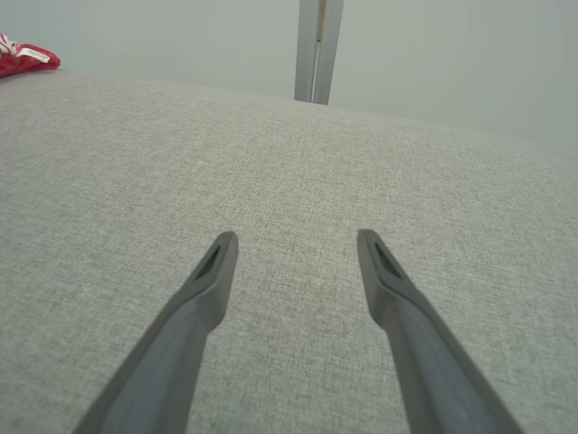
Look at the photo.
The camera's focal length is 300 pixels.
Measured from the camera, point (494, 137) is 29.5 centimetres away.
As the crow flies, point (120, 380) to point (494, 137) is 35.5 centimetres.
Checking point (564, 186) against point (465, 28), the farther from the camera turns out to be point (465, 28).
As far as I can tell, point (305, 389) is 11.3 centimetres from the camera.
The depth of point (439, 117) is 58.4 centimetres.
The distance from the camera to point (120, 380) is 5.7 centimetres.
Relative to the camera, point (87, 178) sits at a depth of 19.2 centimetres.
